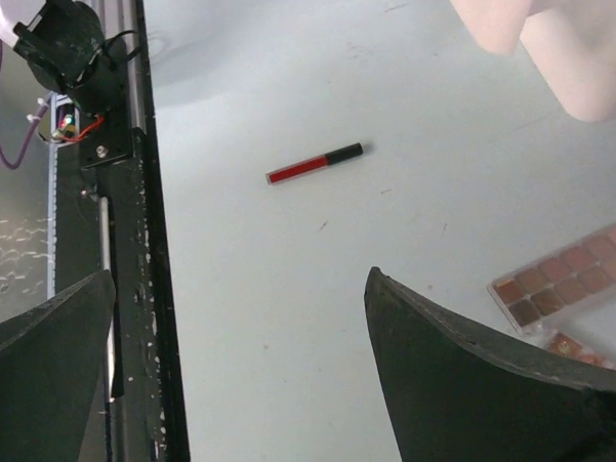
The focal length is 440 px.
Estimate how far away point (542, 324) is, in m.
0.366
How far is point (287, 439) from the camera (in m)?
0.389
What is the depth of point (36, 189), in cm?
56.2
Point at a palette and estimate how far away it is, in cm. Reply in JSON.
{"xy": [581, 271], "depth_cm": 37.2}
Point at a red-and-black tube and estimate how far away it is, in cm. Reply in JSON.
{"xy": [313, 164], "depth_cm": 46.8}
